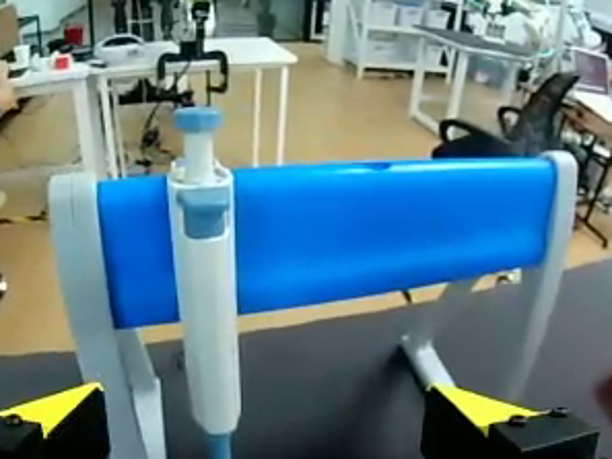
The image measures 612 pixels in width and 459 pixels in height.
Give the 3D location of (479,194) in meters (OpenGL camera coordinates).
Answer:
(0.095, 0.019, -0.227)

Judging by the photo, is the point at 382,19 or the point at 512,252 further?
the point at 382,19

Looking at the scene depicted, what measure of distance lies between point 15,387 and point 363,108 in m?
3.375

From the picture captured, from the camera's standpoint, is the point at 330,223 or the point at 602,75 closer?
the point at 330,223

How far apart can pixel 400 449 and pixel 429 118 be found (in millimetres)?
3192

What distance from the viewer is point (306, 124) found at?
9.929ft

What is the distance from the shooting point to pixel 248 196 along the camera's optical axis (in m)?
0.189

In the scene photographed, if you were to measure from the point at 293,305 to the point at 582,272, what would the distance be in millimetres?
594

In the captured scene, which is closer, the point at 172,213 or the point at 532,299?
the point at 172,213

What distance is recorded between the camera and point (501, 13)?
2618 mm

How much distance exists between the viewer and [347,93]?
12.116 ft

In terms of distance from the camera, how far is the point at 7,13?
250.1cm

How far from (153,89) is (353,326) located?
2.877 meters

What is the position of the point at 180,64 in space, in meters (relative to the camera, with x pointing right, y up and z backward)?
(-0.447, 0.603, -1.466)

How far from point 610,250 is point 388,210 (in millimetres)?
2533

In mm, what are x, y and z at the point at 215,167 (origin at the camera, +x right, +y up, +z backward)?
(-35, 24, -168)

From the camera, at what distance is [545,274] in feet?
0.870

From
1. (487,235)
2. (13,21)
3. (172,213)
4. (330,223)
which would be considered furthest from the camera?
(13,21)

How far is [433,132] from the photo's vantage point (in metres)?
3.161

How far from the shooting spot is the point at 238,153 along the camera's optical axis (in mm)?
2546

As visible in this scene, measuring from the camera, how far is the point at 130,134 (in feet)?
8.746

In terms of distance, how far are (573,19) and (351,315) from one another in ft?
11.001

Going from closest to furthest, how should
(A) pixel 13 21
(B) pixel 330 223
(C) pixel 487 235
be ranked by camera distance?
(B) pixel 330 223, (C) pixel 487 235, (A) pixel 13 21
